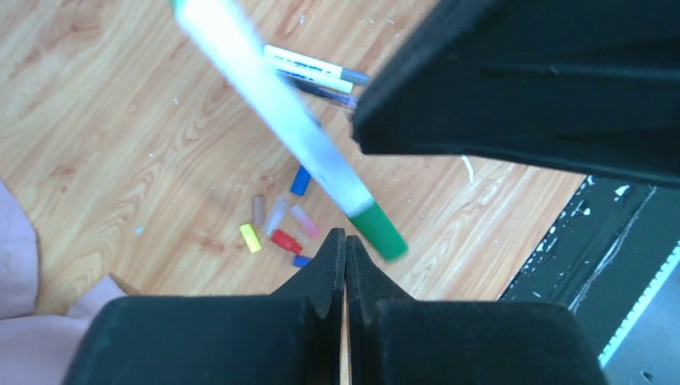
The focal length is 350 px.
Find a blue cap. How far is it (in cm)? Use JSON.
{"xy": [301, 182], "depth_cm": 36.2}
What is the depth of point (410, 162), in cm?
37.4
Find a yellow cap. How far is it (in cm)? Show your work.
Pixel: (246, 228)
Opposite edges: (244, 225), (256, 251)
Span in the image = sqrt((256 - 244)^2 + (251 - 225)^2) = 29 px
Physical span: about 3.0 cm
Distance from the camera = focal length * physical span / span in the image = 350 * 3.0 / 29 = 36.2 cm
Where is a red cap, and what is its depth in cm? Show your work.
Pixel: (281, 238)
Opposite edges: (273, 234), (301, 250)
Span in the image = sqrt((301 - 273)^2 + (250 - 234)^2) = 32 px
Physical span: about 3.4 cm
Distance from the camera = focal length * physical span / span in the image = 350 * 3.4 / 32 = 37.2 cm
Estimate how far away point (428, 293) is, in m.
0.369
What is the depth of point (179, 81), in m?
0.377
